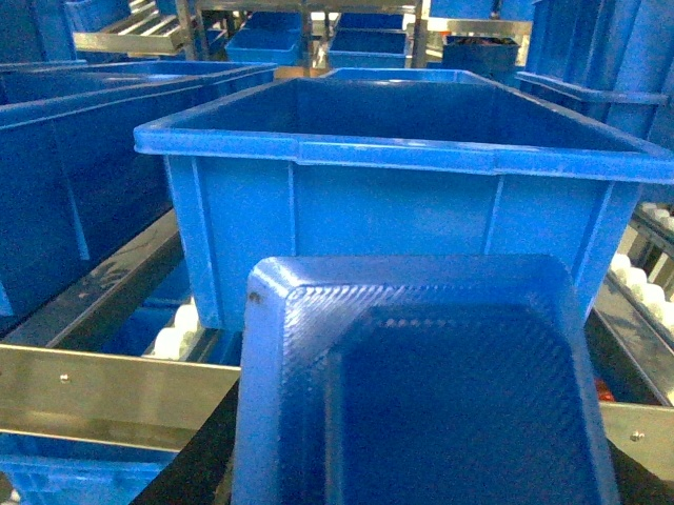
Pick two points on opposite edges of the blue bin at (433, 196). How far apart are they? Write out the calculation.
Real size ≈ 30.8 cm
Endpoints: (176, 209), (641, 186)
Size in the image = sqrt((641 - 176)^2 + (209 - 186)^2) = 466 px
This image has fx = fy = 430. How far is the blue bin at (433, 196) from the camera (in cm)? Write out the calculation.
Depth = focal length * real size / size in the image = 430 * 30.8 / 466 = 28.4 cm
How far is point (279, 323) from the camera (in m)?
0.075
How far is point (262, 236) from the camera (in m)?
0.307
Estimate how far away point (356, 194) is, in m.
0.280
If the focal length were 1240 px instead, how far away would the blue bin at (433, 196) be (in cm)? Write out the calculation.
Depth = focal length * real size / size in the image = 1240 * 30.8 / 466 = 82.0 cm
